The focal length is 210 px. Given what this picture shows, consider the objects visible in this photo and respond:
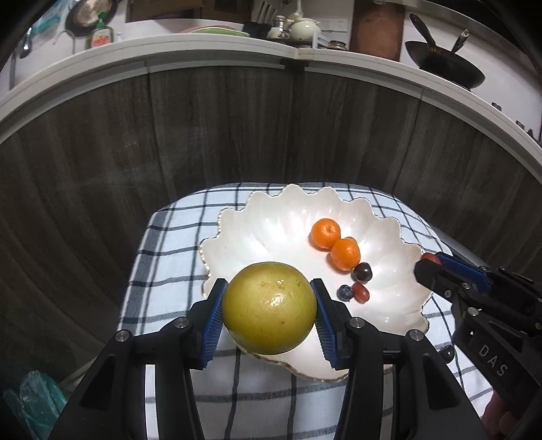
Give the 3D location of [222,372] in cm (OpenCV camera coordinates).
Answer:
(-4.7, 14.9, 17.9)

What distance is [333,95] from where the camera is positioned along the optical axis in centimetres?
47.7

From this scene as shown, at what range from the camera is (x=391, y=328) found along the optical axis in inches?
7.72

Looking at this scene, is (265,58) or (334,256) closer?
(334,256)

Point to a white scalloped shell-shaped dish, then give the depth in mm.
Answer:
(264, 234), 307 mm

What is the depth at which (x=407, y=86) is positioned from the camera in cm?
32.6

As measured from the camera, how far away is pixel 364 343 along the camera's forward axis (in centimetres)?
6.2

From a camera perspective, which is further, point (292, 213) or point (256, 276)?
point (292, 213)

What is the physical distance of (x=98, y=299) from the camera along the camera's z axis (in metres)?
0.374

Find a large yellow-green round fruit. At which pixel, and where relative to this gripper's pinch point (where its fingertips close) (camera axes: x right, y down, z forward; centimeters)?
[269,308], offset (0.1, -0.3, -5.1)

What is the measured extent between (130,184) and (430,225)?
2.475 ft

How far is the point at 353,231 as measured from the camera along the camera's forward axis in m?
0.318

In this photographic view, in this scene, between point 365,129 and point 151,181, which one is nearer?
point 151,181

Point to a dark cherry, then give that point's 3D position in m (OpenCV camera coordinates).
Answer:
[362,272], at (0.129, 0.058, 0.258)

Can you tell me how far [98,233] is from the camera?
12.80 inches

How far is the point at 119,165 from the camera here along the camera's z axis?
1.011ft

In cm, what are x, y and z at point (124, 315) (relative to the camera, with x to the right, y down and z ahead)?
(-18.3, 10.8, 20.3)

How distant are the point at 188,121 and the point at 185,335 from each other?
17.09 inches

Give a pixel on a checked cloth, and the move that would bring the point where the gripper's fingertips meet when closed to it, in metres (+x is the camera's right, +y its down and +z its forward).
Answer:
(169, 264), offset (-0.142, 0.015, 0.146)

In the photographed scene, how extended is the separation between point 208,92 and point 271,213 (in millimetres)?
312

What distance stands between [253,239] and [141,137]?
0.292 meters

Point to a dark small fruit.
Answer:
(447, 352)

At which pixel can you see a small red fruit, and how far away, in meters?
(361, 293), 0.239 meters
